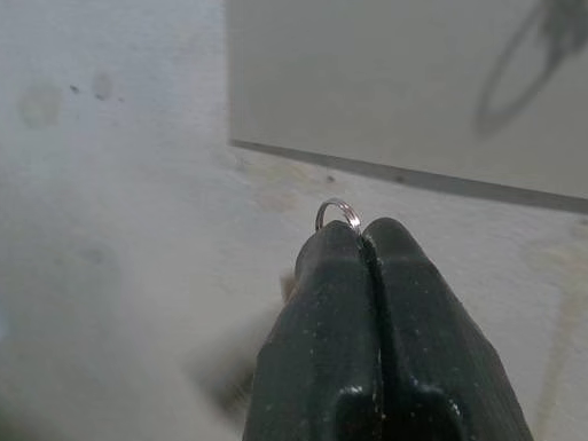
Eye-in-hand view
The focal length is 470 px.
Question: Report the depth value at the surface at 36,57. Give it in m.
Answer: approximately 0.487 m

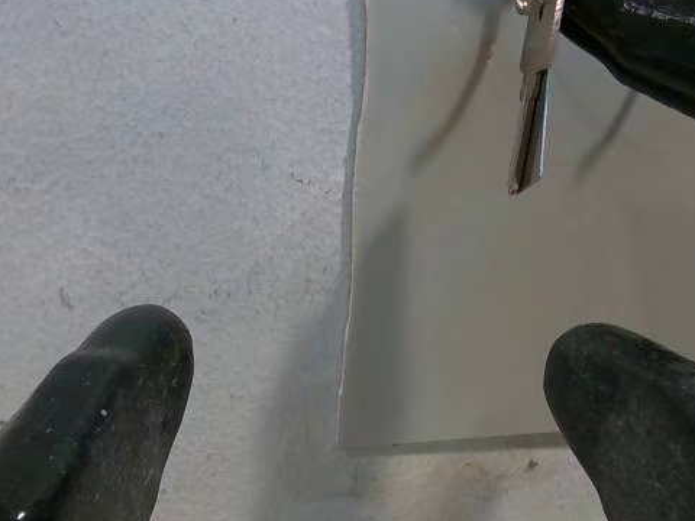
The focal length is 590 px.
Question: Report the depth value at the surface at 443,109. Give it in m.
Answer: approximately 0.198 m

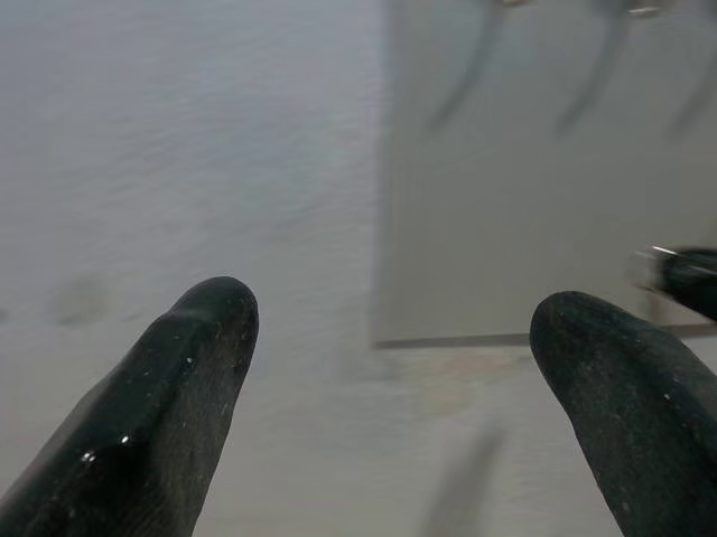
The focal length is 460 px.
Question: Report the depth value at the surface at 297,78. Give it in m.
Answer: approximately 0.177 m

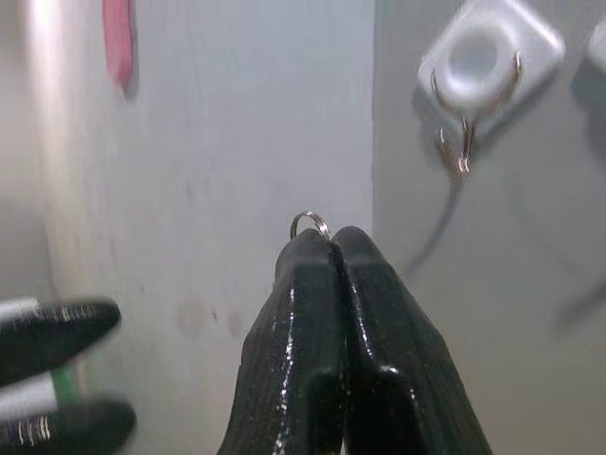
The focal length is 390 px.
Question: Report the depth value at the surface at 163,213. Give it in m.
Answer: approximately 0.440 m

